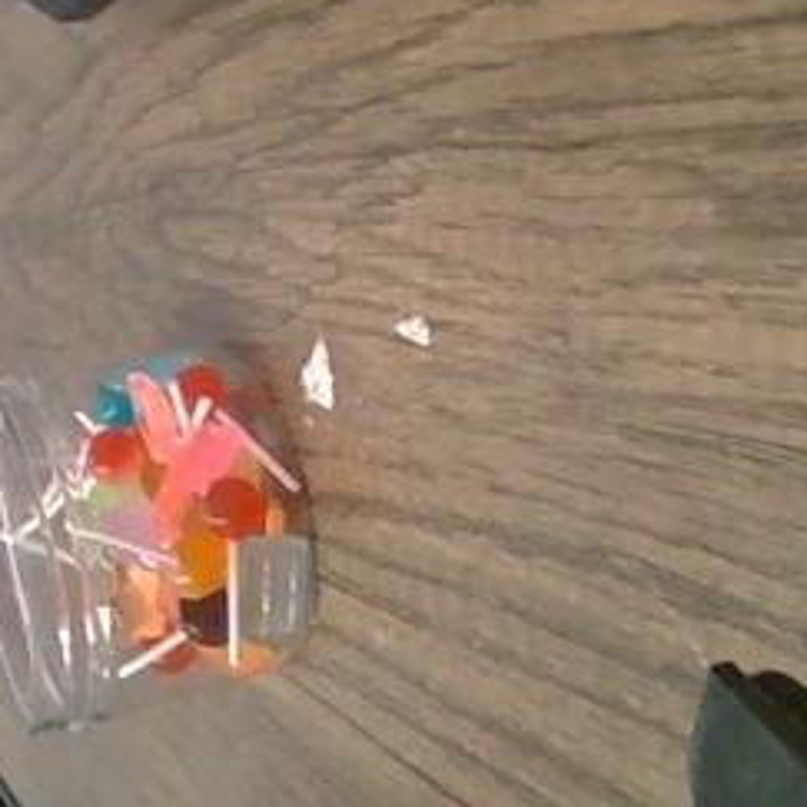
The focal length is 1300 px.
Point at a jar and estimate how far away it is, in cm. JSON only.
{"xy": [137, 509], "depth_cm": 29.9}
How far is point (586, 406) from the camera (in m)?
0.195
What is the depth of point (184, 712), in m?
0.388
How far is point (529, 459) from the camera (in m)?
0.210
